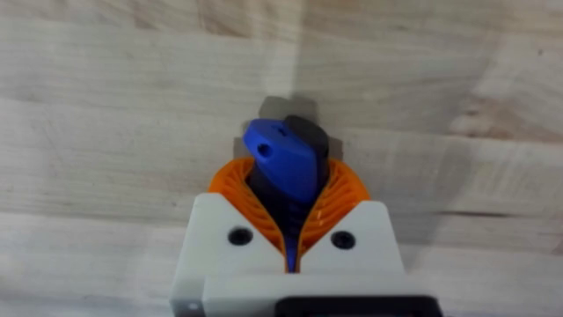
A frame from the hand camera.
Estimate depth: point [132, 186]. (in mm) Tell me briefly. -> From the lens, point [132, 186] is about 209 millimetres away.
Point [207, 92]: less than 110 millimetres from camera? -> Nope
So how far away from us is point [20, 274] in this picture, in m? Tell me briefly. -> From where the picture was taken, point [20, 274] is about 0.260 metres away.
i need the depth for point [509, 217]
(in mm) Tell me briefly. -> Seen from the camera, point [509, 217] lies at a depth of 223 millimetres.
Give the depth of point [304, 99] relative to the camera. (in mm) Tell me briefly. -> The distance between the lens and point [304, 99] is 177 millimetres.
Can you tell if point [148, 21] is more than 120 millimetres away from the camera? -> Yep
